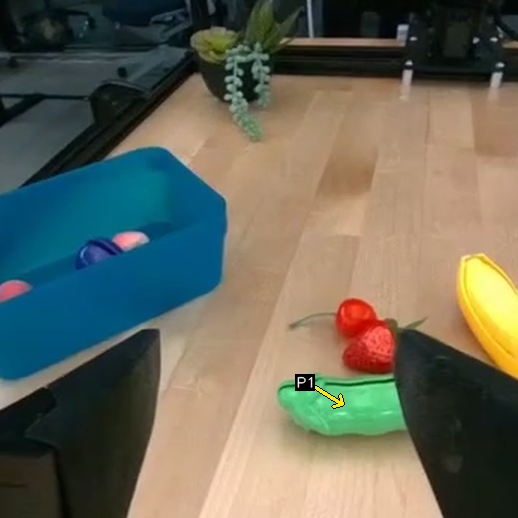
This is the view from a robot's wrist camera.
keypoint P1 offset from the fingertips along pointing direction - 108mm.
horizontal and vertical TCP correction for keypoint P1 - Right: 42mm, down: 91mm.
